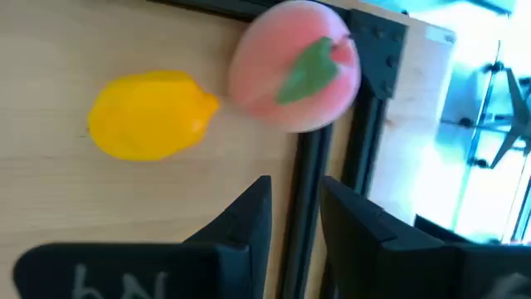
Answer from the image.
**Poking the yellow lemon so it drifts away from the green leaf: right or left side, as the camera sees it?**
right

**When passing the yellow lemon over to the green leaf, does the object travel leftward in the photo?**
no

